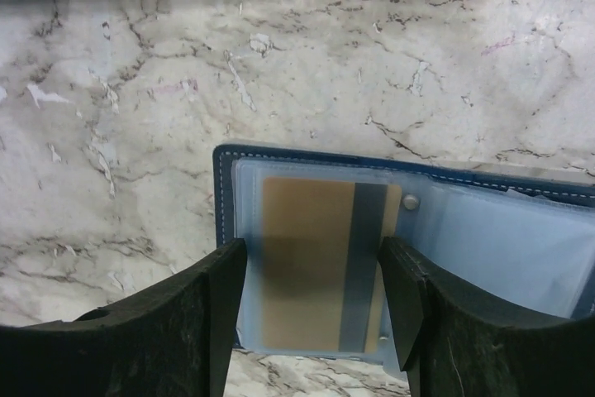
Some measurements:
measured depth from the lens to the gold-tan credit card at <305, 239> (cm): 14.9
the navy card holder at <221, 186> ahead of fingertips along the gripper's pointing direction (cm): 2.0
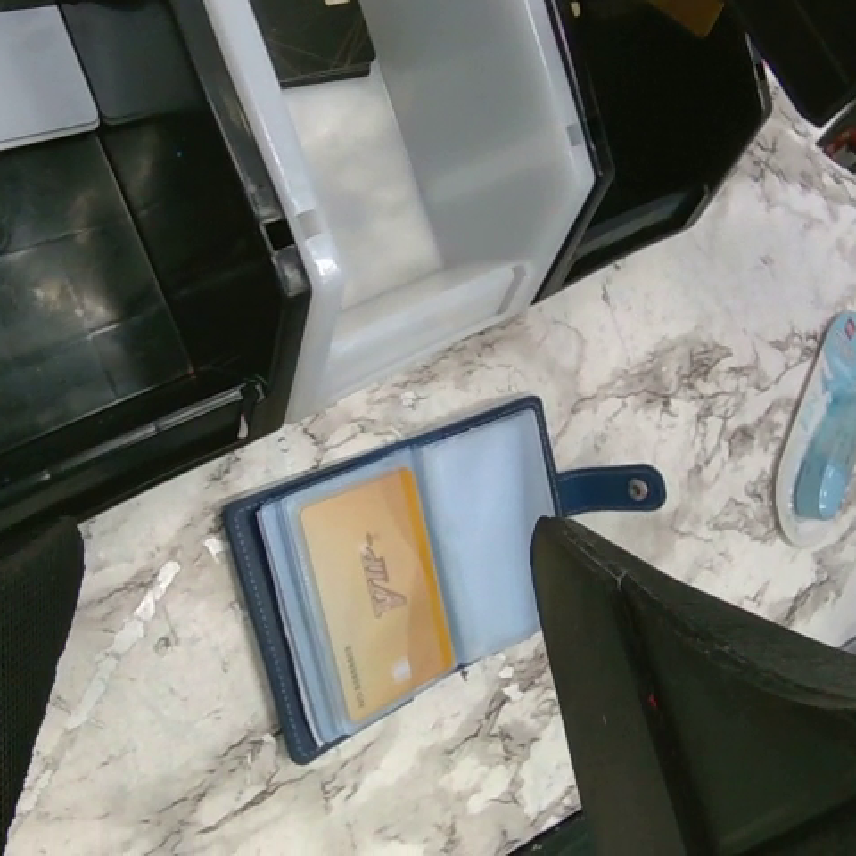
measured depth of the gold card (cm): 30.0
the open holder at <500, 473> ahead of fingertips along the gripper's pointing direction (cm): 11.8
